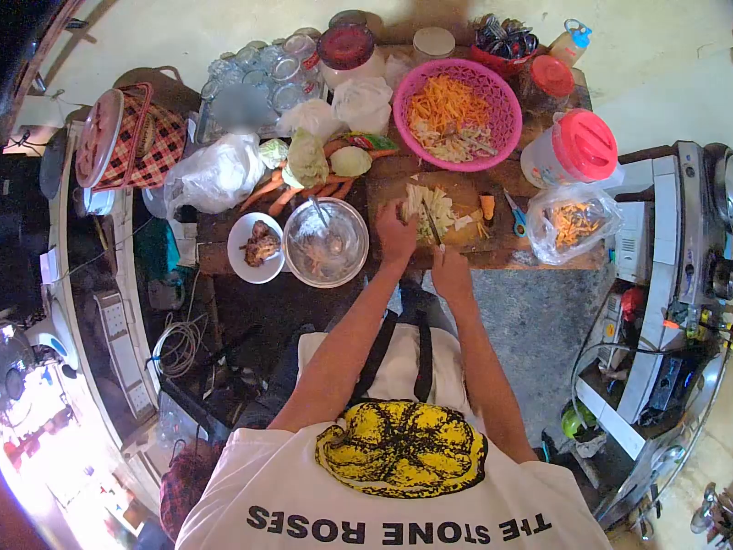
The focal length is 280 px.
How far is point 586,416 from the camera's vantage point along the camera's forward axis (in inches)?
44.69

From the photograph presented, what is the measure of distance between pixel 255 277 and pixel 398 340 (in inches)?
14.30

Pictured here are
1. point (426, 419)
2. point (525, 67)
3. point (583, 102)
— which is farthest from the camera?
point (583, 102)

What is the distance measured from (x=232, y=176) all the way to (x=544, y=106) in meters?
0.678

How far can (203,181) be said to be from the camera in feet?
1.574

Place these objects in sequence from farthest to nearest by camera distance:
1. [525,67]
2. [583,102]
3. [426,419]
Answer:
[583,102] > [525,67] > [426,419]

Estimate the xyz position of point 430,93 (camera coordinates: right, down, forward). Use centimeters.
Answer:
(12.7, -39.4, 50.7)

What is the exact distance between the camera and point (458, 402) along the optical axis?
14.89 inches

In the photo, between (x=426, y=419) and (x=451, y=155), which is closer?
(x=426, y=419)

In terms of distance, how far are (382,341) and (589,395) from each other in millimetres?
1554

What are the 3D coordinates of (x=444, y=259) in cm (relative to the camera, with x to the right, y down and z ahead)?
(14.2, -2.9, 50.4)

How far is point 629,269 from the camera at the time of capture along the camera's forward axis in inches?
40.45

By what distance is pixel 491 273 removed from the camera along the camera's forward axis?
1.276 metres

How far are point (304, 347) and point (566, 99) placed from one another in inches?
30.25

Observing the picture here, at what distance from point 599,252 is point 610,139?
343 mm

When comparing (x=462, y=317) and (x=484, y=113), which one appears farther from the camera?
(x=484, y=113)

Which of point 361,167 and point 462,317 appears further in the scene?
point 361,167

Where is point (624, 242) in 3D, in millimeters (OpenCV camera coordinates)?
(1393, -186, 1044)

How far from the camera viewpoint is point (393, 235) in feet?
1.739

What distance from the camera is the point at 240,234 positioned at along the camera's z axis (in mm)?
603

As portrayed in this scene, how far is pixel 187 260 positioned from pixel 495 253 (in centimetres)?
138.5

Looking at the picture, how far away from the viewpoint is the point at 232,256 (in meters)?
0.604

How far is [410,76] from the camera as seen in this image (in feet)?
1.562
